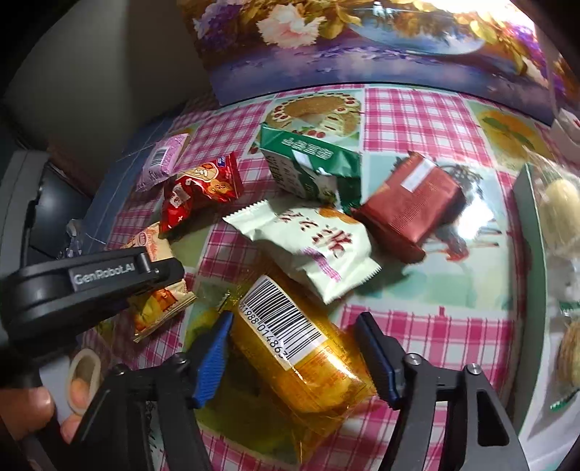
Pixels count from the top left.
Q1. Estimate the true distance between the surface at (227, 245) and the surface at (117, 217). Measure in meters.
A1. 0.280 metres

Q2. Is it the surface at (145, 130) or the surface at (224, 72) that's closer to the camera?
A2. the surface at (224, 72)

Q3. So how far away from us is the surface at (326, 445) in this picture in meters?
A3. 0.099 metres

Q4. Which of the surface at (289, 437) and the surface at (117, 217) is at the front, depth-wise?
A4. the surface at (289, 437)

